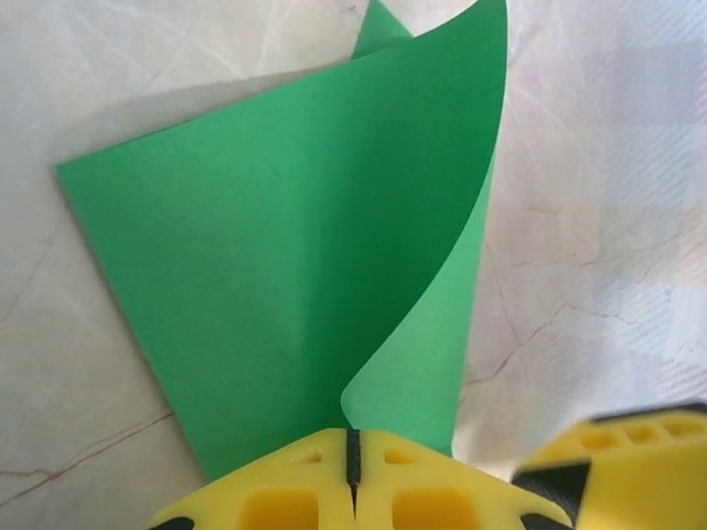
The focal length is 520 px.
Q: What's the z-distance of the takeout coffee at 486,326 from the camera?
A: Not visible.
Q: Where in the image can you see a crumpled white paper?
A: Crumpled white paper not found.
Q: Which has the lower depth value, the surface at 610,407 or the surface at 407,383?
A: The surface at 407,383.
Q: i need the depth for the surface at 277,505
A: 7.2 centimetres.
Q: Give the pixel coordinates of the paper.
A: 291,277
